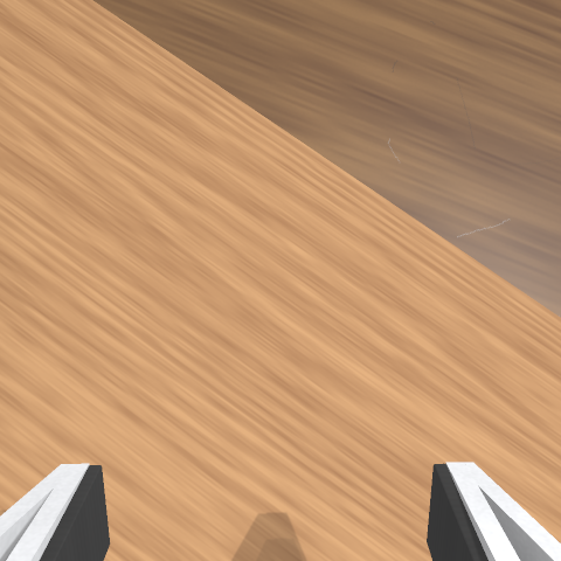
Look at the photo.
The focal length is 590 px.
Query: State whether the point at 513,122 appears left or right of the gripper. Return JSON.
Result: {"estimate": "right"}
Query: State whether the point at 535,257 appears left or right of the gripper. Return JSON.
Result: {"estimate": "right"}
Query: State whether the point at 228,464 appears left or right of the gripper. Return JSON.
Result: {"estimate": "left"}
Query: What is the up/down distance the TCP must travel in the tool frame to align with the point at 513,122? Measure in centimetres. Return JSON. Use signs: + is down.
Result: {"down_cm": -6.2}
